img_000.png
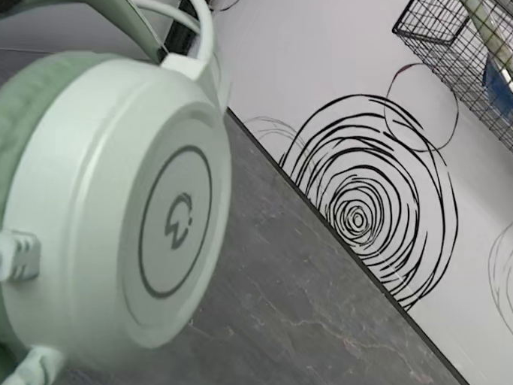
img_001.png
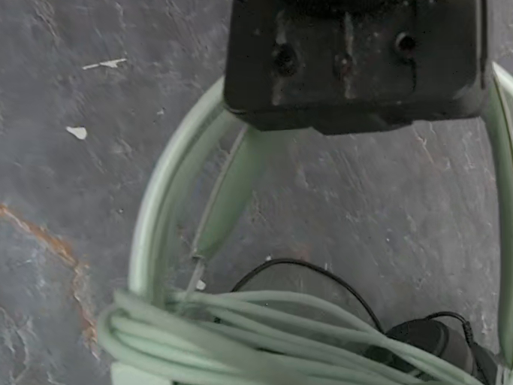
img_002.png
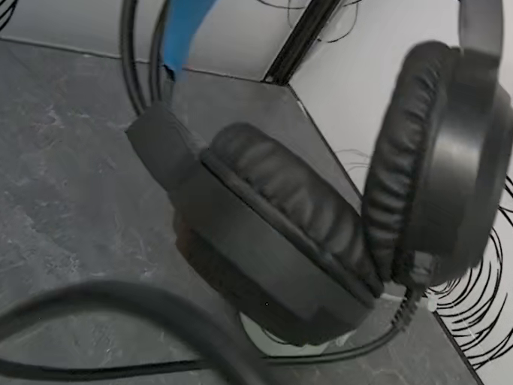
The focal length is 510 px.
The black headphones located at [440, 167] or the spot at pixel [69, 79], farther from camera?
the spot at pixel [69, 79]
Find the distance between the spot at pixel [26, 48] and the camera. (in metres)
around 0.648 m
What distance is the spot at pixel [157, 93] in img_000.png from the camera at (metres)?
around 0.178 m
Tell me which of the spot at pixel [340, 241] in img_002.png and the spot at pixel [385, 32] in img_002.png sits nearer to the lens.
the spot at pixel [340, 241] in img_002.png
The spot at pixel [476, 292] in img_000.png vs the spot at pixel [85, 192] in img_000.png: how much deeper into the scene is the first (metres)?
around 0.486 m
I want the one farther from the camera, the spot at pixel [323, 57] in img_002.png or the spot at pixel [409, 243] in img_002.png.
the spot at pixel [323, 57] in img_002.png
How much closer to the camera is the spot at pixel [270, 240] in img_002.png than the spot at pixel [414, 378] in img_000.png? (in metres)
0.411 m
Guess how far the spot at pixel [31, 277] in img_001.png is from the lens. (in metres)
around 0.339 m
